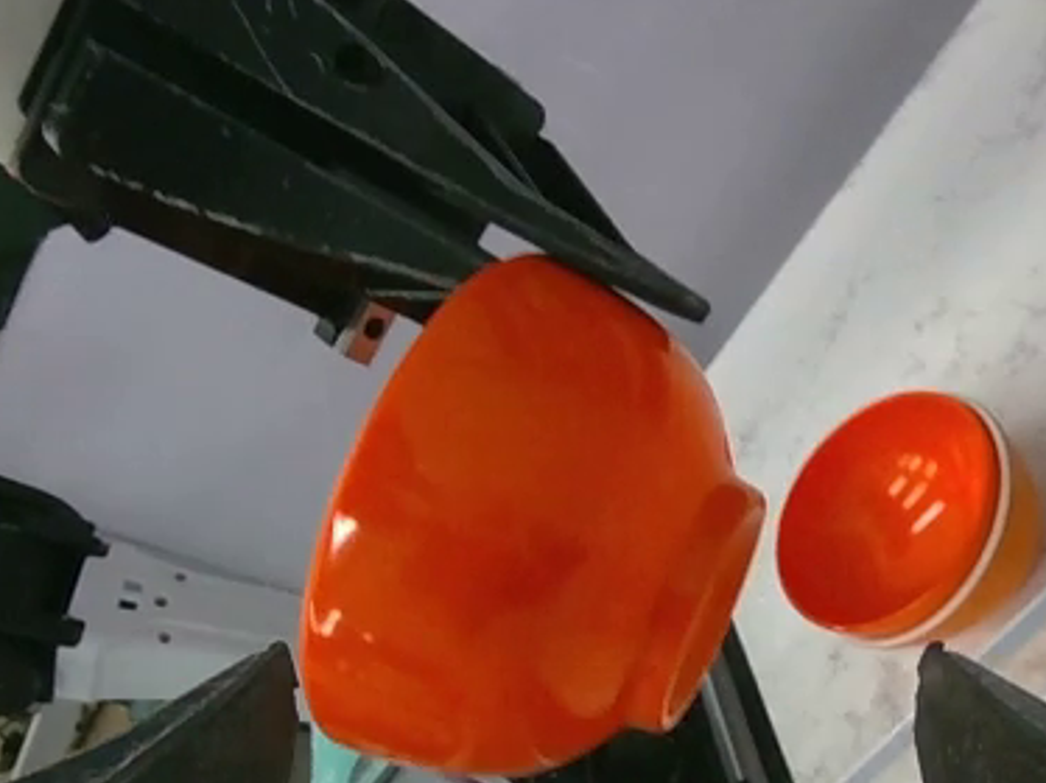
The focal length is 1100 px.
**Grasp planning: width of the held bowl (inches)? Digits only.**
2.9

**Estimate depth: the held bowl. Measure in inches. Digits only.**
7.2

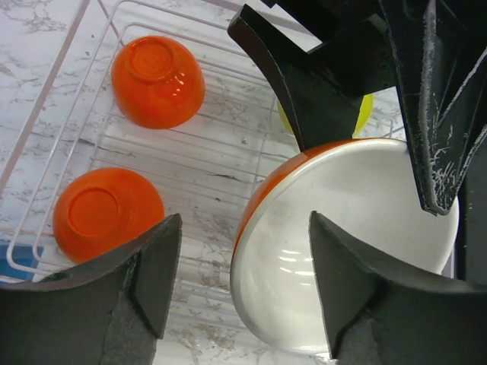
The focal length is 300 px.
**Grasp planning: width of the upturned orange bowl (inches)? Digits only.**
4.0

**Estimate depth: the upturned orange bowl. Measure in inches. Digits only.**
12.1

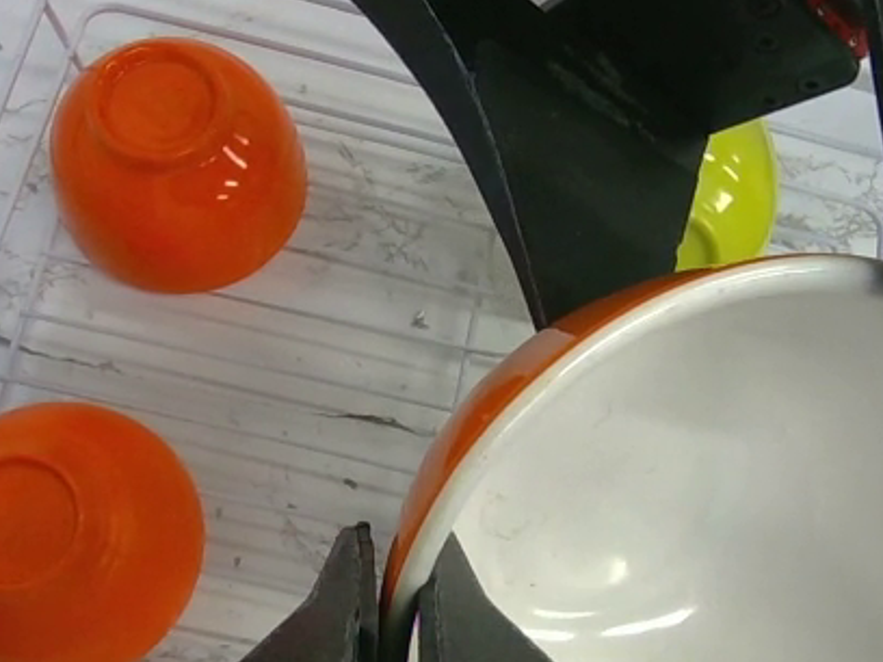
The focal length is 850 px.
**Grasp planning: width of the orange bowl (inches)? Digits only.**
4.0

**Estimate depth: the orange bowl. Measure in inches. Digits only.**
12.6

